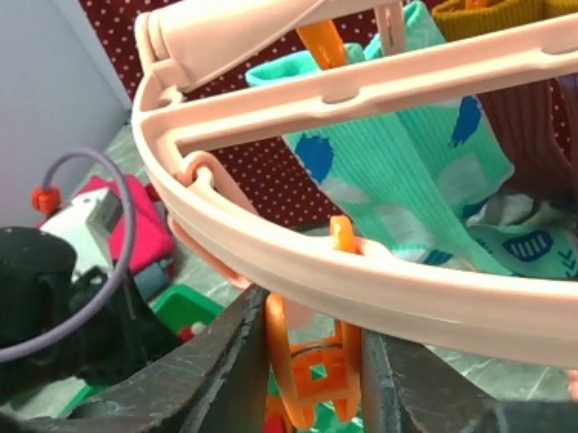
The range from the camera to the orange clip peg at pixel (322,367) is 14.7 cm.
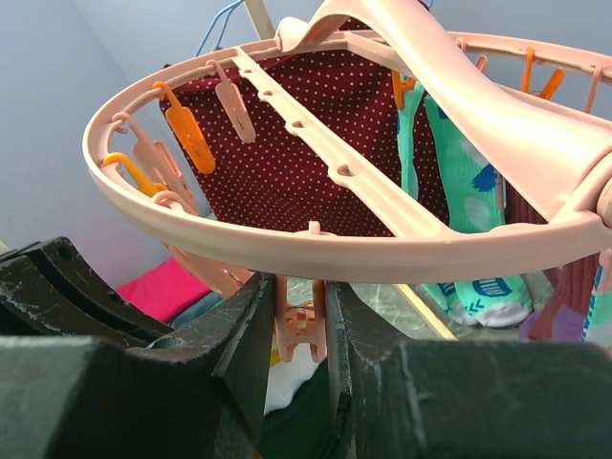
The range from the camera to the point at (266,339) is 12.1 cm.
